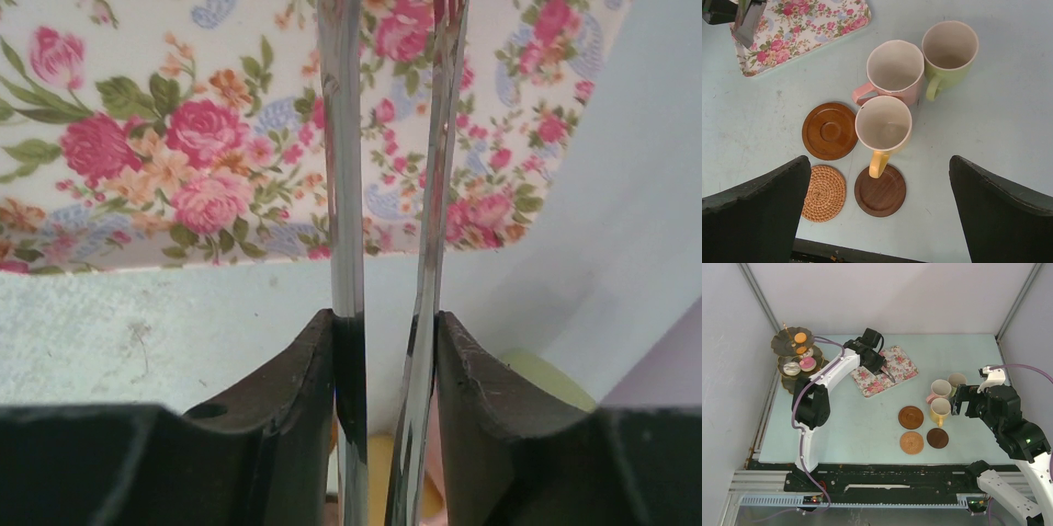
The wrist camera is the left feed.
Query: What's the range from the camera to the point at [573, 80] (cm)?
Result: 27.0 cm.
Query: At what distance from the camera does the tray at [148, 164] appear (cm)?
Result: 20.4 cm.
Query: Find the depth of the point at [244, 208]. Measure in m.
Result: 0.233 m.
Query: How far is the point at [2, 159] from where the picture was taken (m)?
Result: 0.183 m.
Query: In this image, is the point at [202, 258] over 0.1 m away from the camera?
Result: Yes.
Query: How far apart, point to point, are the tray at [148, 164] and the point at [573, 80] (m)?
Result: 0.236 m.
